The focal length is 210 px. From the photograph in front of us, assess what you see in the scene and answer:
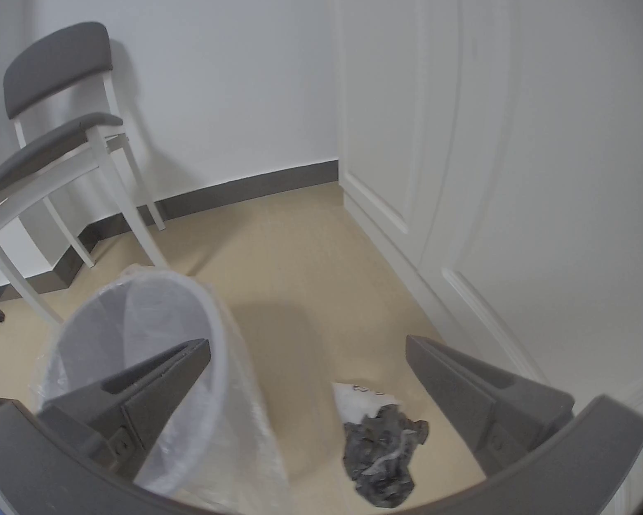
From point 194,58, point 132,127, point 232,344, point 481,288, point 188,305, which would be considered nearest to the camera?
point 232,344

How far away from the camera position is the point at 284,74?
21.75 inches

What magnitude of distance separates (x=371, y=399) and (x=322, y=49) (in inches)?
36.71

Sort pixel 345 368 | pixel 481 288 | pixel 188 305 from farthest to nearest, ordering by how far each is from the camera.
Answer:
pixel 345 368
pixel 481 288
pixel 188 305

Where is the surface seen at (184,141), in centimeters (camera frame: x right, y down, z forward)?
(-47.6, -39.8, 58.6)

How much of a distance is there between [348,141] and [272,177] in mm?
385

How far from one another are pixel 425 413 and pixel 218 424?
0.331 meters

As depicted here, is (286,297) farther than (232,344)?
Yes

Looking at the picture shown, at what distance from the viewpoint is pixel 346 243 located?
1.966 ft

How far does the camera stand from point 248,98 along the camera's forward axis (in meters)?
0.570

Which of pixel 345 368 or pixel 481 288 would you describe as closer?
pixel 481 288

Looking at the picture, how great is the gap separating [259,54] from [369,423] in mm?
891

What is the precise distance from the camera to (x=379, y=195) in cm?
46.5

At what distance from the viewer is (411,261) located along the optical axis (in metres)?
0.408

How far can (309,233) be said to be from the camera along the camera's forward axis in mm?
639

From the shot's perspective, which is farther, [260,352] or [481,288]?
[260,352]

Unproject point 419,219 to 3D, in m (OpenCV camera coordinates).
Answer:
(0.170, -0.062, 0.351)

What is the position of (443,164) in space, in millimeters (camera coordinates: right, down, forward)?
(171, -123, 257)

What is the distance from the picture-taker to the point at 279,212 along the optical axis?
28.91 inches

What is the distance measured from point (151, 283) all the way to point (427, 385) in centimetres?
26.3

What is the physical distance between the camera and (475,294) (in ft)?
0.878

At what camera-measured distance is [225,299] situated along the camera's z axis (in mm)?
468

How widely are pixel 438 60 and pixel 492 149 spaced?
0.440ft
